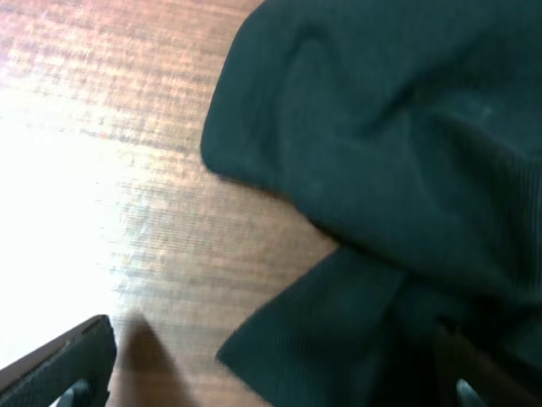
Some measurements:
**Give the depth of the surface at (90, 389) relative to the camera.
(a) 15.6 centimeters
(b) 2.5 centimeters
(c) 8.5 centimeters
(d) 4.6 centimeters**
c

**Roughly how far is the surface at (381, 144) from the surface at (46, 84) in the actual scene?
(a) 11.5 centimeters
(b) 6.1 centimeters
(c) 39.9 centimeters
(d) 21.4 centimeters**
a

**Estimate the distance between the camera and the surface at (259, 78).
(a) 26.7 centimeters
(b) 2.5 centimeters
(c) 12.2 centimeters
(d) 5.6 centimeters**
c

**How far away does the surface at (46, 84) sit from the point where this was shot?
(a) 12.5 centimeters
(b) 22.0 centimeters**
a

**Can you tell how far the surface at (349, 369) is from the camera?
(a) 7.9 centimeters
(b) 11.1 centimeters
(c) 4.0 centimeters
(d) 5.6 centimeters**
b

**How much is the distance from the surface at (349, 369) to the surface at (416, 306)?**
2.9 centimeters.

**For this image, determine the depth of the surface at (416, 306).
(a) 11.5 centimeters
(b) 6.1 centimeters**
a

**What is the direct line distance between the surface at (490, 104) and the surface at (259, 78)?
(a) 8.0 centimeters
(b) 36.3 centimeters
(c) 21.9 centimeters
(d) 13.2 centimeters**
a

